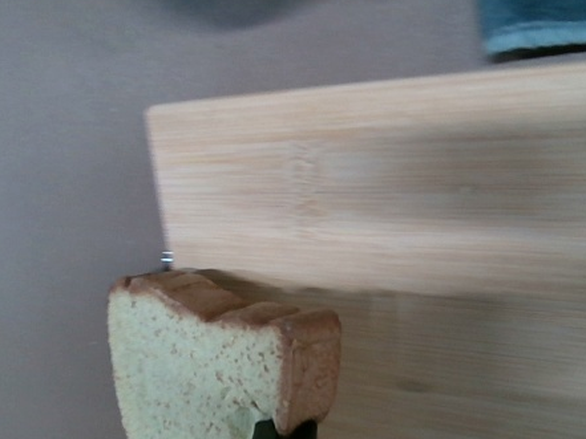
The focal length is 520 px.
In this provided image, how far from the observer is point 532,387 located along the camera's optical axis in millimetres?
161

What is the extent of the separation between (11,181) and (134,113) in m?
0.10

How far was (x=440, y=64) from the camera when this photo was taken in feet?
0.54

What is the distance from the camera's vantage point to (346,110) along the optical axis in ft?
0.57

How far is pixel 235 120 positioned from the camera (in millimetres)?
193

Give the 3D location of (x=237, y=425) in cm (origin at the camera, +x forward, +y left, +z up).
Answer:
(16.4, 1.8, -6.7)

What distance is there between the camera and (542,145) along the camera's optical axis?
0.479ft

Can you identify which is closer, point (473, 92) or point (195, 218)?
point (473, 92)

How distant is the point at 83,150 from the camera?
25.0cm

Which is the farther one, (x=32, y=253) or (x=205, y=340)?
(x=32, y=253)

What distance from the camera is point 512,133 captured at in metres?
0.15

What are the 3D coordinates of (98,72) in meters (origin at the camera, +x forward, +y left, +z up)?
(0.233, 0.084, 0.064)

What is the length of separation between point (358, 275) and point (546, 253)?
6.3 cm

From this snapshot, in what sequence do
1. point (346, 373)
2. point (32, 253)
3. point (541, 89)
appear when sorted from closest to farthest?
1. point (541, 89)
2. point (346, 373)
3. point (32, 253)

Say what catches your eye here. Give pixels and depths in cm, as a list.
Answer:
- slice (203, 365): 17.4 cm

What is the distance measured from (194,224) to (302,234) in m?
0.05

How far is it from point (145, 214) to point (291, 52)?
4.02 inches

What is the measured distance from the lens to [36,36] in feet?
0.81
